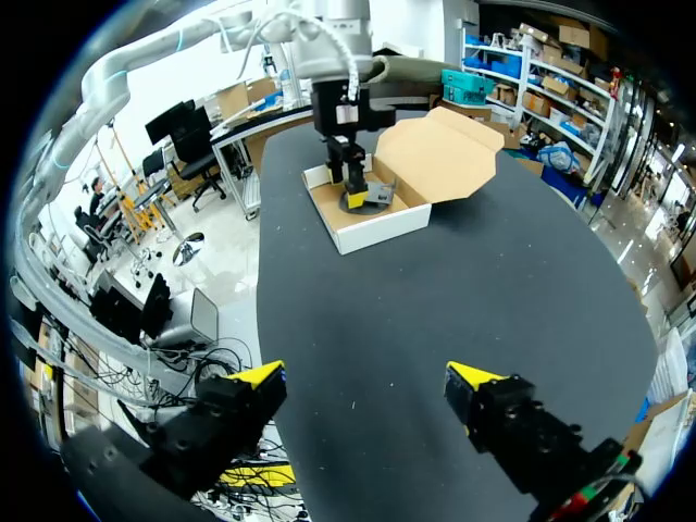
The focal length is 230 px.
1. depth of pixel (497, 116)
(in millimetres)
1780
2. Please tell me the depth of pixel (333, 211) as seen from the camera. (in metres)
0.368
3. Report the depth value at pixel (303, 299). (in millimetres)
277
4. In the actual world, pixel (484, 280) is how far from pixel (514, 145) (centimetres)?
213.5
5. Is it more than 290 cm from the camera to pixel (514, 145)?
No.
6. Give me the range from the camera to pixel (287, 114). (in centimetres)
110.0
